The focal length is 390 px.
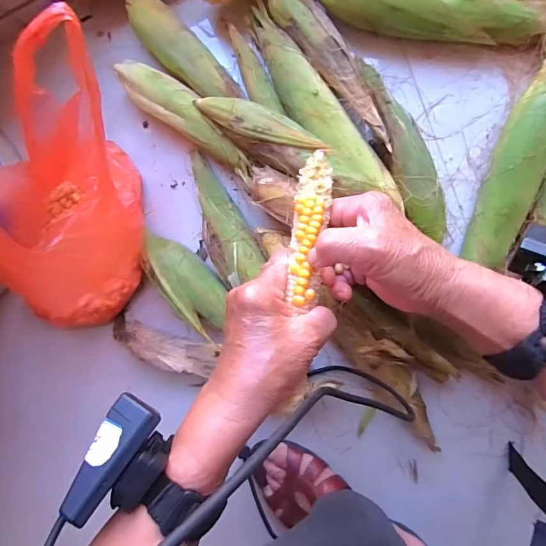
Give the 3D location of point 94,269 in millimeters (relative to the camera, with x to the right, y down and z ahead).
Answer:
(-190, -4, 419)

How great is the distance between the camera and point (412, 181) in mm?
399

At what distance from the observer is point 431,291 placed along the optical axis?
257 millimetres

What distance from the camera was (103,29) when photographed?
1.542ft

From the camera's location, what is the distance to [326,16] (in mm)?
399

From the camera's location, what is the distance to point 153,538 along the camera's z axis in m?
0.228

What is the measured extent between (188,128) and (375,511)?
0.443m

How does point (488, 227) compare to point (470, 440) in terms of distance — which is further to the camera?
point (470, 440)

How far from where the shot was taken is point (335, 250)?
0.256m

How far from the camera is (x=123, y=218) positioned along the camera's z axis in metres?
0.382

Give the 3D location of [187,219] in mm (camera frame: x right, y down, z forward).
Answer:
(-103, -64, 476)

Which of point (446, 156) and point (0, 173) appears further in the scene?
point (446, 156)

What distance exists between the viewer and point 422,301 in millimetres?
262

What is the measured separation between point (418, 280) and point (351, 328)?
161 millimetres

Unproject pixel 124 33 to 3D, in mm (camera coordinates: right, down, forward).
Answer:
(-178, -287, 473)

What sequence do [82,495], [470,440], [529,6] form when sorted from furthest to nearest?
1. [470,440]
2. [529,6]
3. [82,495]

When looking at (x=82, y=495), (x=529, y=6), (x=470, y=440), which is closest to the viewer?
(x=82, y=495)

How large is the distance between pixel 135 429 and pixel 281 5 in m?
0.420

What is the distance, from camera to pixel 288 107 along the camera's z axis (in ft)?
1.350

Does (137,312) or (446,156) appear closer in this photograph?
(446,156)

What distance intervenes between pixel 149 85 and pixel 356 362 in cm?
37.2

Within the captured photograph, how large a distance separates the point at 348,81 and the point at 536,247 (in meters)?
0.243
